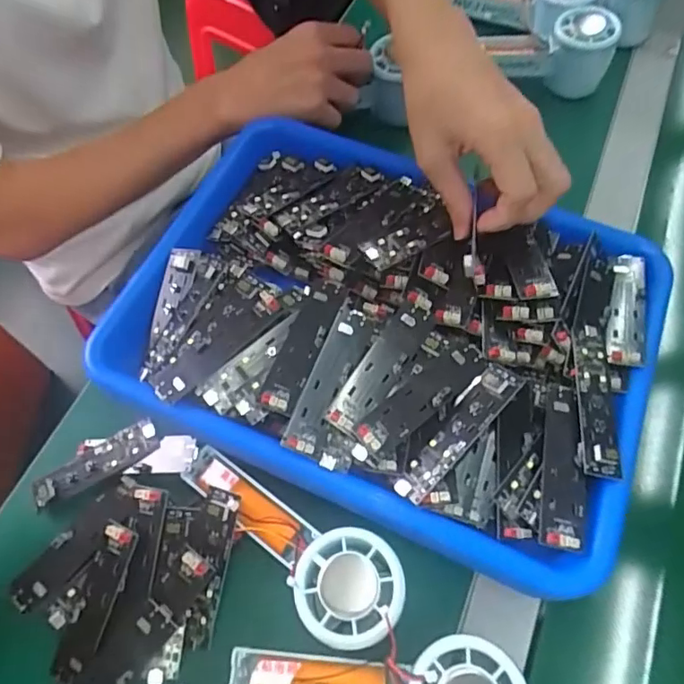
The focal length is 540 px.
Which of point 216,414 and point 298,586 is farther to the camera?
point 216,414

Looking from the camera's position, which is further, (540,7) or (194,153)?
(540,7)

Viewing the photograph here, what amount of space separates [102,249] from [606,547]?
57.2 centimetres

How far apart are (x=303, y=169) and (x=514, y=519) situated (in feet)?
0.954

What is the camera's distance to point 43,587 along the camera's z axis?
325 millimetres

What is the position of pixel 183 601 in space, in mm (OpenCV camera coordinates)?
(-92, 150, 317)

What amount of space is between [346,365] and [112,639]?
0.207 metres

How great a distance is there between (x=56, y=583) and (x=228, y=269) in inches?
8.55

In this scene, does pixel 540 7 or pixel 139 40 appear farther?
pixel 139 40

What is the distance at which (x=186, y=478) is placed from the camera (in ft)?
1.119

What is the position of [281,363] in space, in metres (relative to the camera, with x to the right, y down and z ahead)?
(-0.036, 0.013, 0.330)

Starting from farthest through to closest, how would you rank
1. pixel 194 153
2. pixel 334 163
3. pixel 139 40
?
pixel 139 40 → pixel 194 153 → pixel 334 163

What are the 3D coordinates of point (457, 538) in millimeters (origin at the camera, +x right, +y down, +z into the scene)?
(64, 108, 302)

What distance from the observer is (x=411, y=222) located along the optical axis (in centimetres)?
37.4

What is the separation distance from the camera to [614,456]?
303 millimetres

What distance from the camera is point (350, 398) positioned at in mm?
318

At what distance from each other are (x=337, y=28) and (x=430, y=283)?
249 mm

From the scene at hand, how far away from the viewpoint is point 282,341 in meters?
0.338

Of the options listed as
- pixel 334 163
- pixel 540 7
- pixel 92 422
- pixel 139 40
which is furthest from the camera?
pixel 139 40

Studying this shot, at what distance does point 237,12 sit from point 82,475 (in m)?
0.861

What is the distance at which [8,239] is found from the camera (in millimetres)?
472

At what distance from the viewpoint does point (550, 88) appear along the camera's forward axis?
54.5 centimetres

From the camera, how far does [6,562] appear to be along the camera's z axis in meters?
0.339
